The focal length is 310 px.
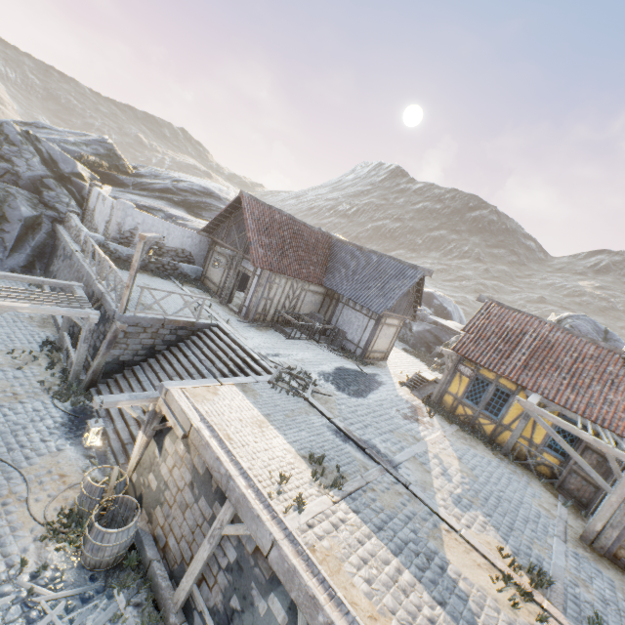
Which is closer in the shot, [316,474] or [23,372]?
[316,474]

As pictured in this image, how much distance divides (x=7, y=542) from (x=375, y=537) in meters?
7.73

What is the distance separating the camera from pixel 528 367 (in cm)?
1323

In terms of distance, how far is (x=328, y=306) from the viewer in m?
19.5

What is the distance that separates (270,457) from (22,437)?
751 cm

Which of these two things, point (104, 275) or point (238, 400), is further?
point (104, 275)

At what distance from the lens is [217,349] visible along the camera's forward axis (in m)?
13.0

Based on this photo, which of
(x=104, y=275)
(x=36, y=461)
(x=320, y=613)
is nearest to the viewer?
(x=320, y=613)

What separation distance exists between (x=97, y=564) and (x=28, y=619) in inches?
45.3

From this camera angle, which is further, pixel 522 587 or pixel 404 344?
pixel 404 344

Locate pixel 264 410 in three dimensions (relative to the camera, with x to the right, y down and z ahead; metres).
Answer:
(-1.40, 2.85, 9.08)

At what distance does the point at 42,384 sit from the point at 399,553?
12603 mm

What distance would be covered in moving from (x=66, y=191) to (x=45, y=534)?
2203 cm

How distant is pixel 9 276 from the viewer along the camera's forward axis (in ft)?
36.6

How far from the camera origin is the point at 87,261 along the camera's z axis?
1463cm

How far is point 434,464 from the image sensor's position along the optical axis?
998 cm

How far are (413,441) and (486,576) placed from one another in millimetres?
4519

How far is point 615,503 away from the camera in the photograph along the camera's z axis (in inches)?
347

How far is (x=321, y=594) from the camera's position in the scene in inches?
189

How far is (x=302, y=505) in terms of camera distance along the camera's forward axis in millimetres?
6109

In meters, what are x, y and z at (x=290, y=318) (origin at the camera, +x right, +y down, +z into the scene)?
(-1.13, 0.33, 16.08)

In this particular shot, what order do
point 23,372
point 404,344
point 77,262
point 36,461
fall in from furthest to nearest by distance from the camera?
point 404,344 → point 77,262 → point 23,372 → point 36,461

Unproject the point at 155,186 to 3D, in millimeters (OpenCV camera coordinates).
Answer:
(-14741, -11894, 29391)
